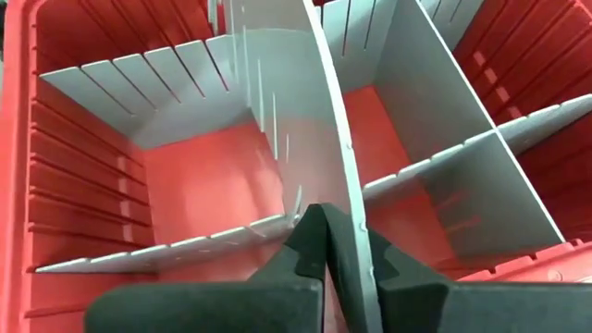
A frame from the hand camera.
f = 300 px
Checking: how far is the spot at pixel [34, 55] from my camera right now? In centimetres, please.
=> 29.0 cm, roughly.
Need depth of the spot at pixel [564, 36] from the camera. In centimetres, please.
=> Estimated at 29.4 cm.
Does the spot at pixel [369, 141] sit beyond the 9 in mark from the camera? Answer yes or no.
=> Yes.
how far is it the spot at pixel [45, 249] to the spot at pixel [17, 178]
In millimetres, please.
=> About 60 mm apart.
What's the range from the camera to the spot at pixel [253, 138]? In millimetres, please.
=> Roughly 437 mm.
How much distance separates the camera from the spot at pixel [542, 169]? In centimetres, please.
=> 32.9 cm, roughly.
